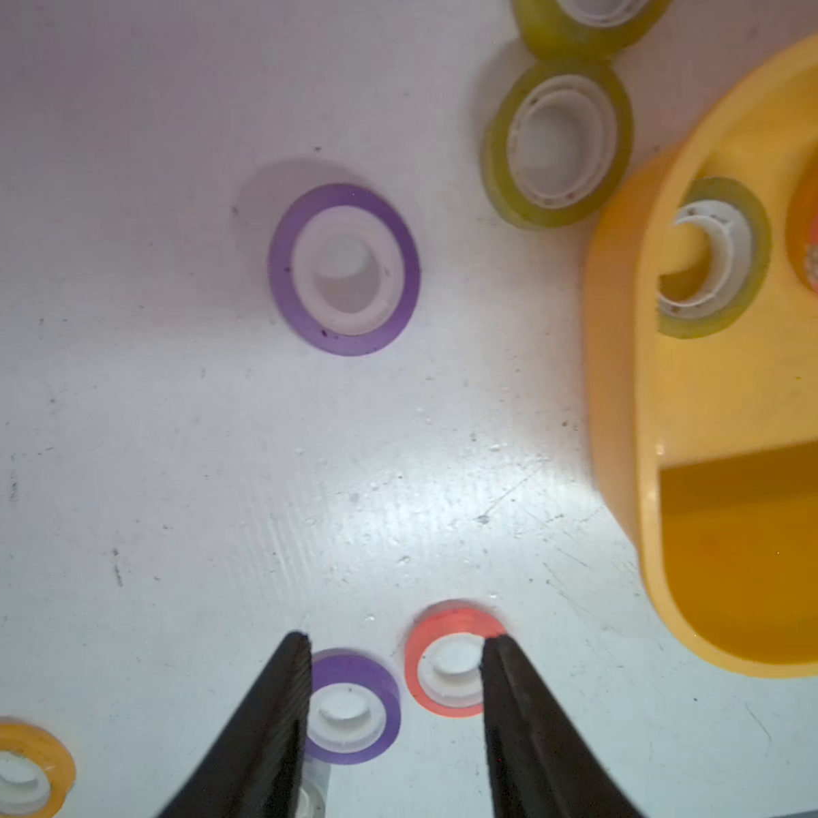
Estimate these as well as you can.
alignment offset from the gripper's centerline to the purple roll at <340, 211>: Left: 19 mm, then up: 71 mm
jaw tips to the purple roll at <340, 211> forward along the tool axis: 114 mm
